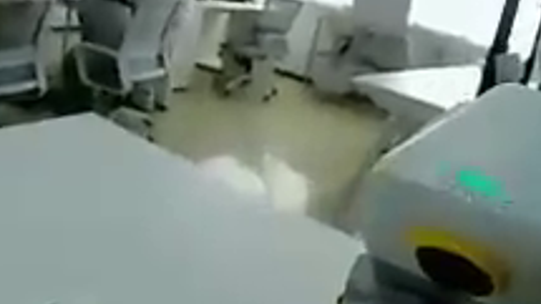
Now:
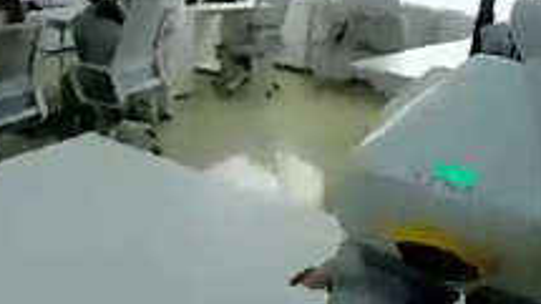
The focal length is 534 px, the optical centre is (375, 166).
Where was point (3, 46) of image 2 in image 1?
[11, 16]
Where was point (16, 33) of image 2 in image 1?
[25, 5]
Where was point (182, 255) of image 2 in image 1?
[174, 246]
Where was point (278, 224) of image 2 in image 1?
[268, 228]
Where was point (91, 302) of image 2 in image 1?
[78, 283]
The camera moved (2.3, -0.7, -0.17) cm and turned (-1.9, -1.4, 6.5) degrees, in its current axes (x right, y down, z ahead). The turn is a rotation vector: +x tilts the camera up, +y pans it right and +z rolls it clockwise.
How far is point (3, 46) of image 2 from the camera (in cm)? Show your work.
Match in image 1: (11, 16)
Lens distortion: too large to triangulate
Estimated depth ≈ 205.1 cm
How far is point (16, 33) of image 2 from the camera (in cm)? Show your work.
Match in image 1: (25, 5)
Lens distortion: too large to triangulate
Estimated depth ≈ 208.3 cm
